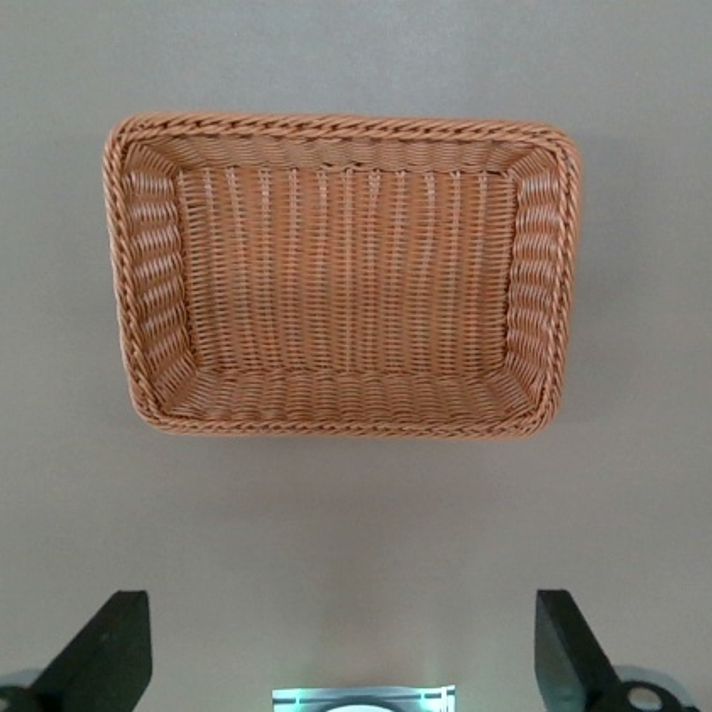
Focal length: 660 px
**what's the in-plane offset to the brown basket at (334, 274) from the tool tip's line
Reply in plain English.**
3.4 centimetres to the left and 9.7 centimetres up should do it.

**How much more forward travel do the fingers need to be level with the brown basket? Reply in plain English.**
It's 39.3 centimetres.

